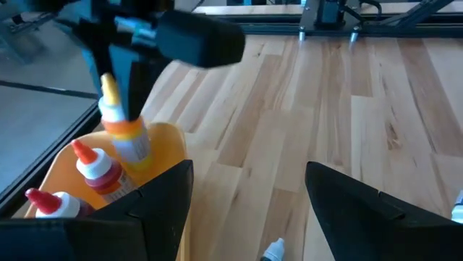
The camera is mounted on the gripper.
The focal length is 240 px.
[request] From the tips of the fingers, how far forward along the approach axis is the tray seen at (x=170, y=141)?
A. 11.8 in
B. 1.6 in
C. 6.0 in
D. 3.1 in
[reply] C
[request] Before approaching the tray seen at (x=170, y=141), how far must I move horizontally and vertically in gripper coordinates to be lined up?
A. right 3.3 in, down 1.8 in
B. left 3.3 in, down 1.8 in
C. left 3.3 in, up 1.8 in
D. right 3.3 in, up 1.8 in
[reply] B
